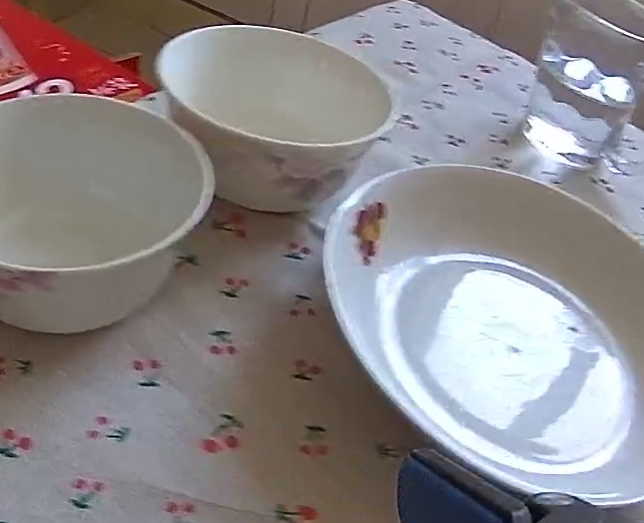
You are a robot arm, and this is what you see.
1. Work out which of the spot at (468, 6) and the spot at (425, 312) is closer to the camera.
The spot at (425, 312).
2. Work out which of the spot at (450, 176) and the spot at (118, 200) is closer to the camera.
The spot at (118, 200).
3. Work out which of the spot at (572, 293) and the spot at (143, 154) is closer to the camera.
The spot at (143, 154).
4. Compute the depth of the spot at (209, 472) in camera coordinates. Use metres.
0.239 m.
